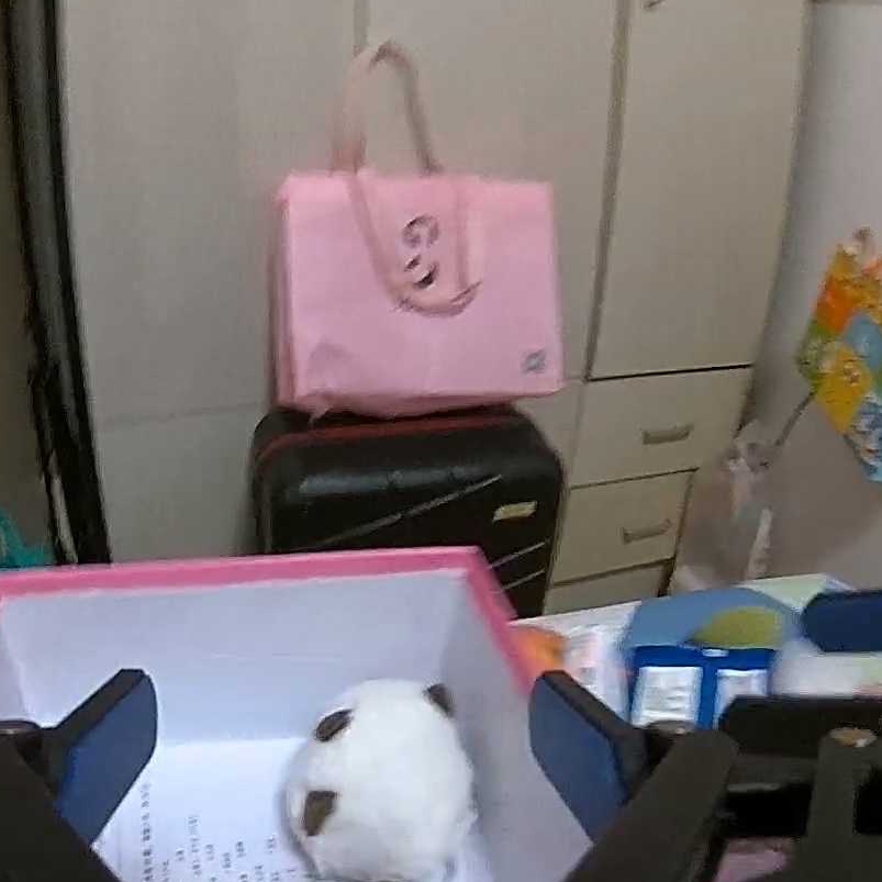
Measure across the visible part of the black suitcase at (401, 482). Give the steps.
True size ~ 38.5 cm
Edge pixels: (251, 446), (561, 522)
Size in the image = sqrt((561 - 251)**2 + (522 - 446)**2) = 319 px
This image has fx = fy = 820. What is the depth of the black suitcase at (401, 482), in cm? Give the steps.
Distance from the camera = focal length * true size / size in the image = 820 * 38.5 / 319 = 99.0 cm
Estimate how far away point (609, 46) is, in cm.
92.1
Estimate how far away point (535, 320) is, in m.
0.93
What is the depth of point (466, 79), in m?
0.91
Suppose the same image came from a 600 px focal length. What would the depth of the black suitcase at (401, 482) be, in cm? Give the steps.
Distance from the camera = focal length * true size / size in the image = 600 * 38.5 / 319 = 72.4 cm
